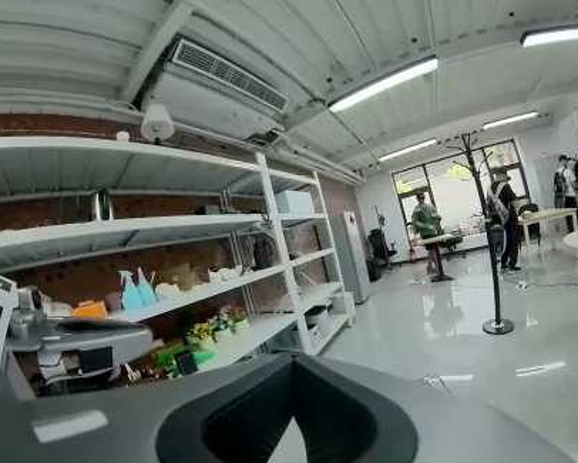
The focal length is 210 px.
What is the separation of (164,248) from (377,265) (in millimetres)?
4284

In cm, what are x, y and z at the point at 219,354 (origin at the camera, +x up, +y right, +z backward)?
(-70.5, -41.1, -110.0)

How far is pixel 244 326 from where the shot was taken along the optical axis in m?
1.435

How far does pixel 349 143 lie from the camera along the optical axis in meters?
3.892

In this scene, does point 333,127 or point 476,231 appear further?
point 476,231

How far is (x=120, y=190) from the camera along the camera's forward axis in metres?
1.291

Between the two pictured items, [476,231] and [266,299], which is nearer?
[266,299]

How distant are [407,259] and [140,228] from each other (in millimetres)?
5405

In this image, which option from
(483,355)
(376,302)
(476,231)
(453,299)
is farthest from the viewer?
(476,231)

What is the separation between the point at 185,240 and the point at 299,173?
8.210ft

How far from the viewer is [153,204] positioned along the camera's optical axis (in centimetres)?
154.0

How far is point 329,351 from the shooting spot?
187.6 cm

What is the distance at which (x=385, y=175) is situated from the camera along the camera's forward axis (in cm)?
509.1

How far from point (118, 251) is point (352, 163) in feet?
15.769

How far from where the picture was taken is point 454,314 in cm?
179.5

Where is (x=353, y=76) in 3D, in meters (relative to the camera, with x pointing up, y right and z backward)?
(1.738, 0.692, -2.093)

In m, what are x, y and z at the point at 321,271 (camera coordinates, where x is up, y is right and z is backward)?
(-0.624, 0.504, -3.300)

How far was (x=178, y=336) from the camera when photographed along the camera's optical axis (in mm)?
1303

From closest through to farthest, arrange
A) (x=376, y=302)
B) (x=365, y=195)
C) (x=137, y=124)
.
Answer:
1. (x=137, y=124)
2. (x=376, y=302)
3. (x=365, y=195)

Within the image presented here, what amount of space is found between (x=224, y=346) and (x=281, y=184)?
1670 millimetres

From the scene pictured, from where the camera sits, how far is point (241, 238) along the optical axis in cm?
207.8

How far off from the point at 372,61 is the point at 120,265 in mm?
2897

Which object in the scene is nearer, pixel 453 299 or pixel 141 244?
pixel 141 244
